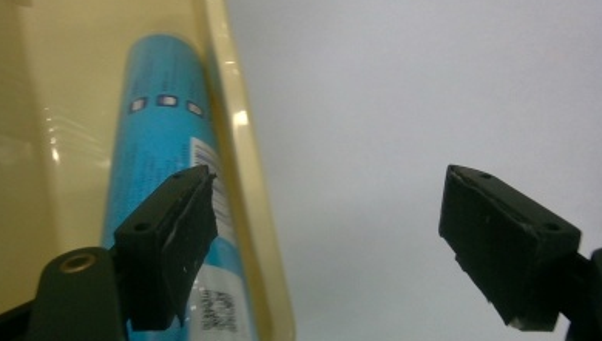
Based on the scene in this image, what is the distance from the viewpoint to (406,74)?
1.128 ft

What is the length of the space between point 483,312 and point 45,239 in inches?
16.28

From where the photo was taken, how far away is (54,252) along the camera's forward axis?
26.3 cm

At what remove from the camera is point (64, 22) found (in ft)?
0.89

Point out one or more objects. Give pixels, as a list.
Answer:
- blue bottle [162, 158]

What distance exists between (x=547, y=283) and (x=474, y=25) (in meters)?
0.38

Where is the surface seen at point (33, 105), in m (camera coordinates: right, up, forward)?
(-0.217, 0.052, 0.263)

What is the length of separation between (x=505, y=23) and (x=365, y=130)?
21.1cm

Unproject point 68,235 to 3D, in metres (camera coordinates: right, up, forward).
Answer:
(-0.190, -0.053, 0.269)

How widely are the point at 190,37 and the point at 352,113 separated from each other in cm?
16.5

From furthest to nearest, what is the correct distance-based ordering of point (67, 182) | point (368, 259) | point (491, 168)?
point (491, 168) → point (368, 259) → point (67, 182)

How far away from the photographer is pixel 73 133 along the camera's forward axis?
272 mm

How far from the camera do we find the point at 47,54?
27.0 cm

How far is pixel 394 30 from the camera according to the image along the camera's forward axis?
1.125 feet

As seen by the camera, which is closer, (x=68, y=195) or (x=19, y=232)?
(x=19, y=232)

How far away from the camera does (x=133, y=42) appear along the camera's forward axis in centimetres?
28.4

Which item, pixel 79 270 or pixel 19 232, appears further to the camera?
pixel 19 232

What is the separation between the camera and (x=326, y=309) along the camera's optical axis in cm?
31.7
